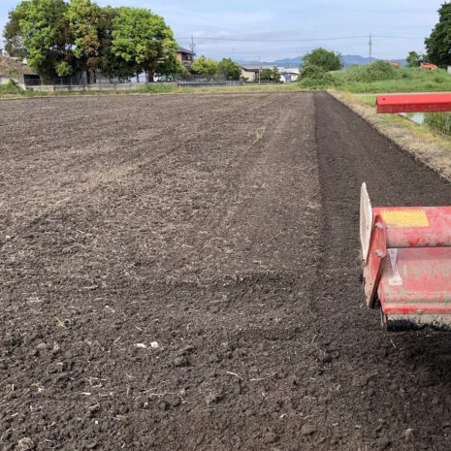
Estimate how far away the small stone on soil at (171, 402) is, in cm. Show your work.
Edges: (162, 404), (181, 398)
Real size: about 9.6 cm
Size in pixels = sqrt((181 - 162)^2 + (404 - 398)^2) = 20 px
Focal length: about 630 px
Depth = focal length * real size / size in pixels = 630 * 9.6 / 20 = 302.4 cm
